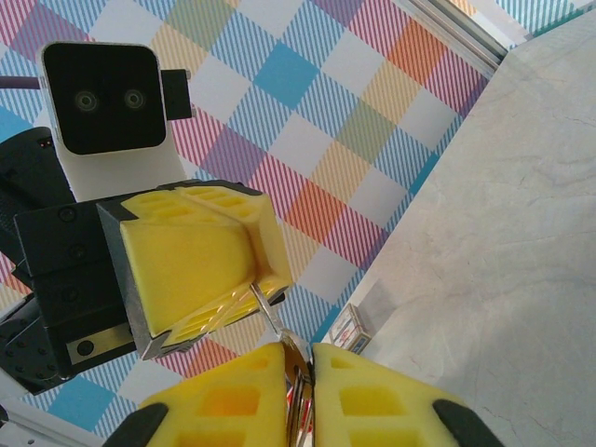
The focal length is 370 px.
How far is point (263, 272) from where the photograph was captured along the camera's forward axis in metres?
0.097

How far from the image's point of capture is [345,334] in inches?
20.86

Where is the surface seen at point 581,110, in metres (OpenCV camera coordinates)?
(0.303, -0.121, 0.382)

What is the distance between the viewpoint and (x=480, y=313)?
34.9 cm

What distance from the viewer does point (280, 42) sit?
2.094ft

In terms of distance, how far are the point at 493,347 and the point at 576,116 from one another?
262mm

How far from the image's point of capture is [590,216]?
0.990ft

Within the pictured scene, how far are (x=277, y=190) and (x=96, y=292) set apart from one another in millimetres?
531

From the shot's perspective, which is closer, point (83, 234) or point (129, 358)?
point (83, 234)

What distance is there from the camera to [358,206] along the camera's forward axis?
69.0 cm

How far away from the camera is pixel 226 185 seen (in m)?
0.150

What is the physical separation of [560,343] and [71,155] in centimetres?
33.2

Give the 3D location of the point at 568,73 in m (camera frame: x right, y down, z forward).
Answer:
(0.331, -0.183, 0.436)

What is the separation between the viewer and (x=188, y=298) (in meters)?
0.099

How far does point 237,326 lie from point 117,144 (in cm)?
57.9

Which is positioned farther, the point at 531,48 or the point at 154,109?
the point at 531,48

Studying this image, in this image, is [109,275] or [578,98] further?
[578,98]
